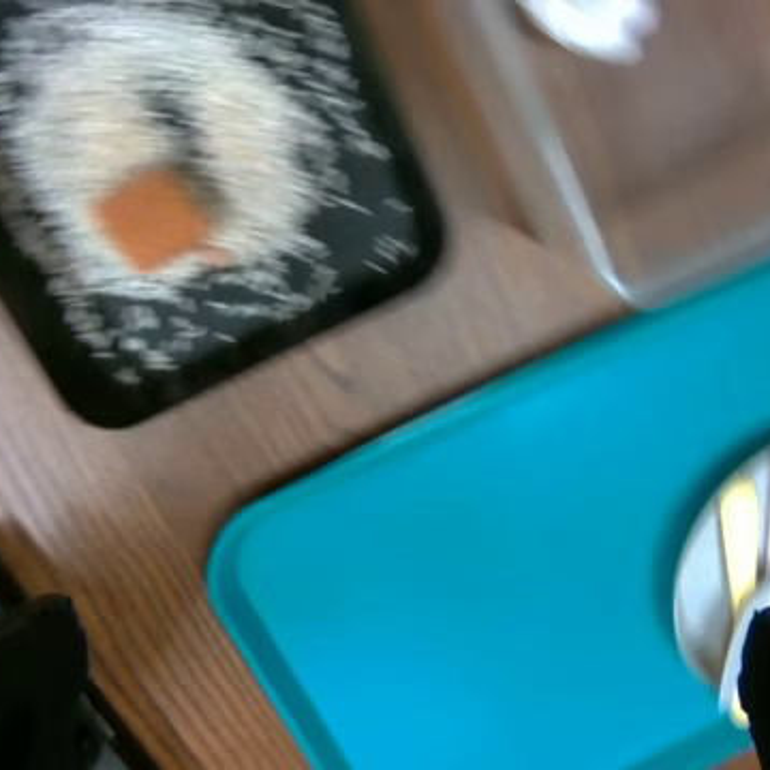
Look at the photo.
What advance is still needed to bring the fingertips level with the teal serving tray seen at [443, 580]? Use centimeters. 23.6 cm ahead.
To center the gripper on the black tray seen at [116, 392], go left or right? Left, no doubt.
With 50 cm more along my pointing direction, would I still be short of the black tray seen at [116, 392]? No
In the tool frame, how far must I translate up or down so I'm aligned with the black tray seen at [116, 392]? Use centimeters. The up/down move of the end effector in its own frame that lines it up with the black tray seen at [116, 392] is 7.7 cm down.
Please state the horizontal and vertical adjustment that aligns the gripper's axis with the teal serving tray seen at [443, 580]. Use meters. Move the gripper 0.016 m right and 0.201 m down.
